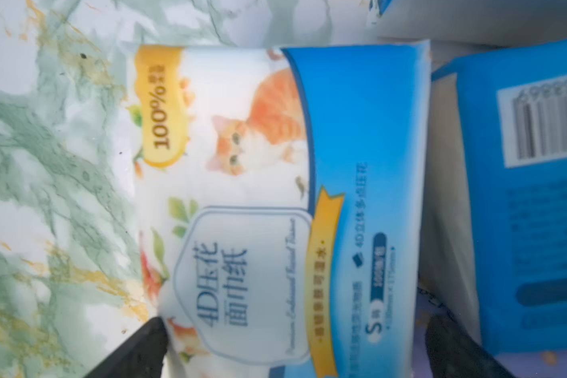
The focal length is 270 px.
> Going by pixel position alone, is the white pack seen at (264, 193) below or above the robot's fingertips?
Above
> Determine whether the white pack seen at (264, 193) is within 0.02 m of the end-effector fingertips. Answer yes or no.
No
